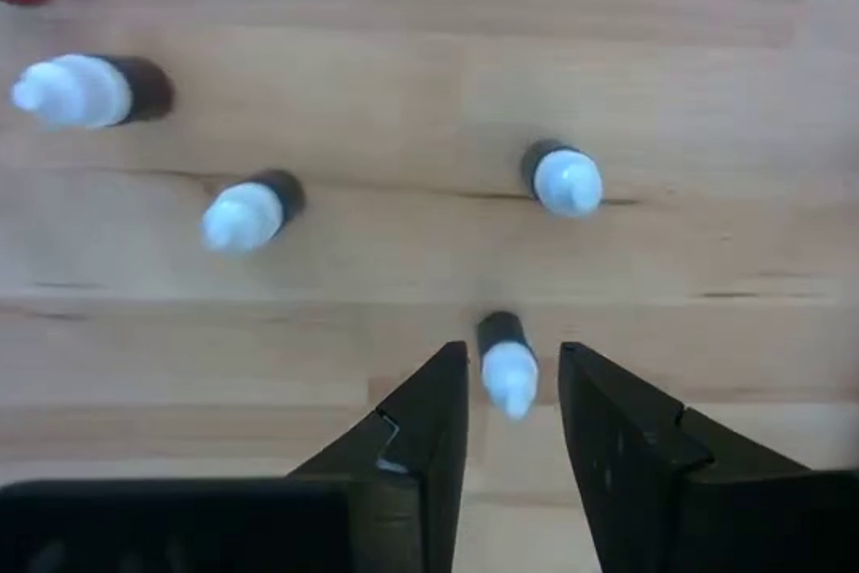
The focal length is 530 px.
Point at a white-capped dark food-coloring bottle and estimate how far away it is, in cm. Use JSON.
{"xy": [82, 90], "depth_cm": 12.5}
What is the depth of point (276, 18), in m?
0.156
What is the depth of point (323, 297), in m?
0.189
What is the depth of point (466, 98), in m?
0.167
